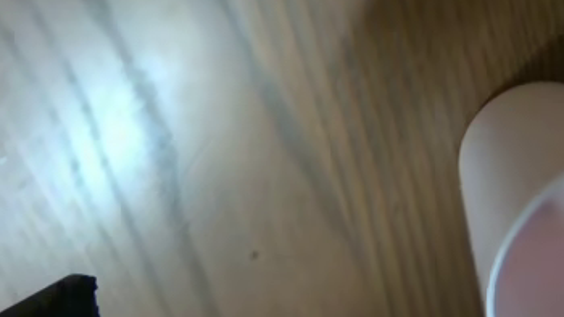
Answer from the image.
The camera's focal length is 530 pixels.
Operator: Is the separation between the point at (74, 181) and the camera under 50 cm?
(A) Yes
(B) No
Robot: A
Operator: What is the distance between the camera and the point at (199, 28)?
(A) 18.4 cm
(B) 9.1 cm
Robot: A
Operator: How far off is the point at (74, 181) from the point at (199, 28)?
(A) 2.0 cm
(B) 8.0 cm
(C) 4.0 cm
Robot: B
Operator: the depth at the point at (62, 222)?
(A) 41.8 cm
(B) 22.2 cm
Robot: B
